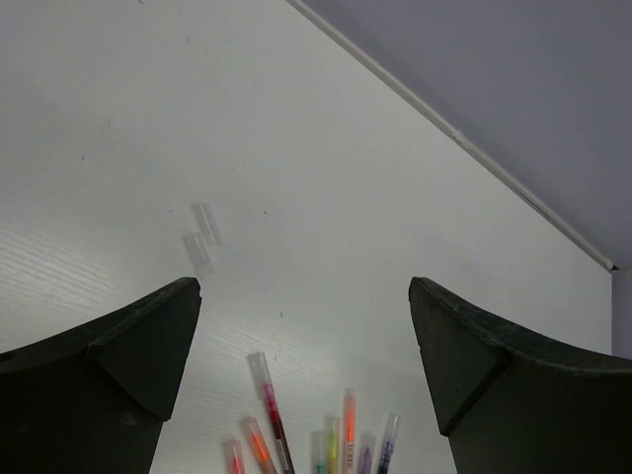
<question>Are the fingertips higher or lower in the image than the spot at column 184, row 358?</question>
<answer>Higher.</answer>
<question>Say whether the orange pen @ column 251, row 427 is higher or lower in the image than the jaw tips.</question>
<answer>Lower.</answer>
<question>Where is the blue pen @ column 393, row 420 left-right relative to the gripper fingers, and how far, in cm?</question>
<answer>9.2cm to the right.</answer>
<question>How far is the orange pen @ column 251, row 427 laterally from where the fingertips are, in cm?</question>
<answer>5.7cm to the left.</answer>
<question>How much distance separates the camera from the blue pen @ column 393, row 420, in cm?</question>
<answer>44.5cm.</answer>
